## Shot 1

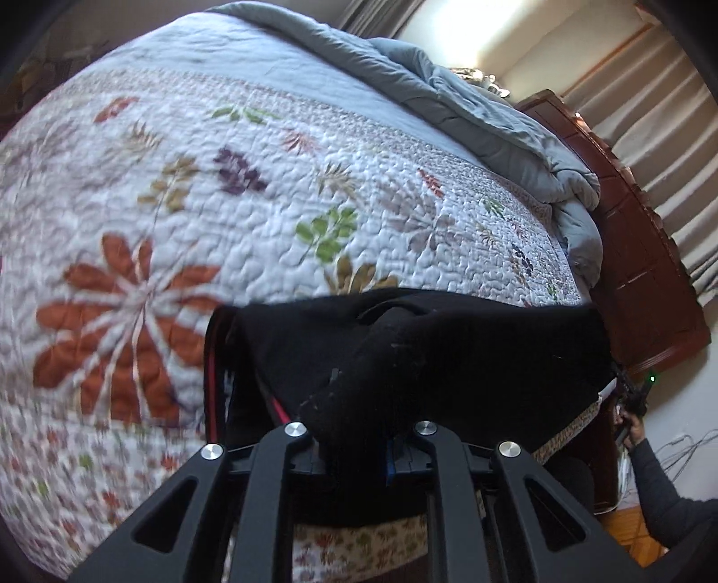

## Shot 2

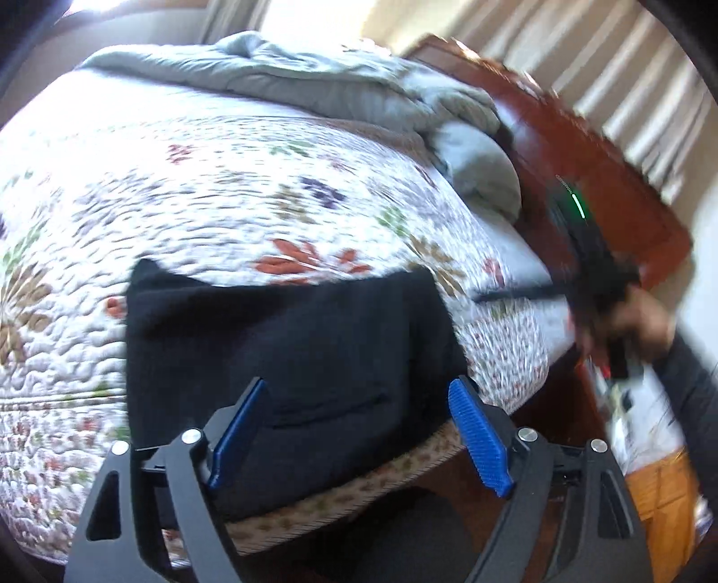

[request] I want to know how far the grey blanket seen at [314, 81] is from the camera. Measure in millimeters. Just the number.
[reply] 613
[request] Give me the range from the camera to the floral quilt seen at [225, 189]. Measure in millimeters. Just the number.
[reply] 335
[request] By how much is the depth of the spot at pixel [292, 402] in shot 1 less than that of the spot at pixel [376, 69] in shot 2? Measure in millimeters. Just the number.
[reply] 480
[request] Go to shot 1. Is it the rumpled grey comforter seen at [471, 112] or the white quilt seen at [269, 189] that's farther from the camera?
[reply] rumpled grey comforter
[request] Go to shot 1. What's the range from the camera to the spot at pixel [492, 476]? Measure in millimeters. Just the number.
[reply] 61
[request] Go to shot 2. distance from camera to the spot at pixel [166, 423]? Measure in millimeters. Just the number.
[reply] 161
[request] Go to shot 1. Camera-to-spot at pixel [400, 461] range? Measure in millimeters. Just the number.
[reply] 70
